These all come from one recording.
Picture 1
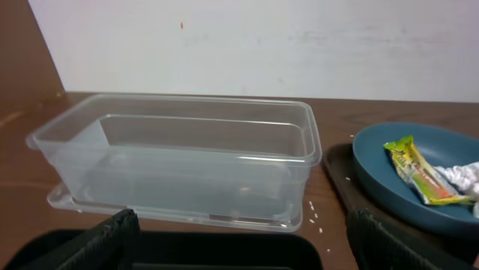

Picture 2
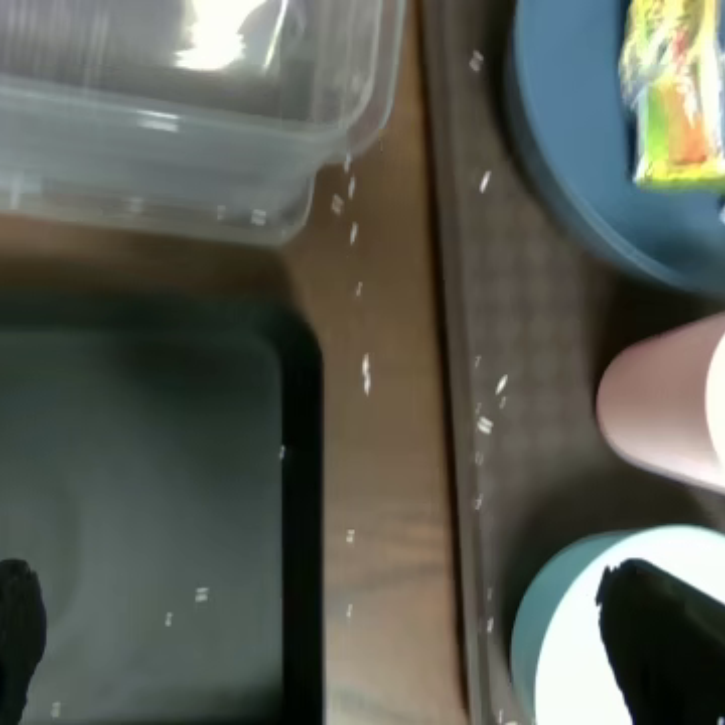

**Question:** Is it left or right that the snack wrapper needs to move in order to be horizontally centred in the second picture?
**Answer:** Left

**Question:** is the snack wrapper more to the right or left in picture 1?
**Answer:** Right

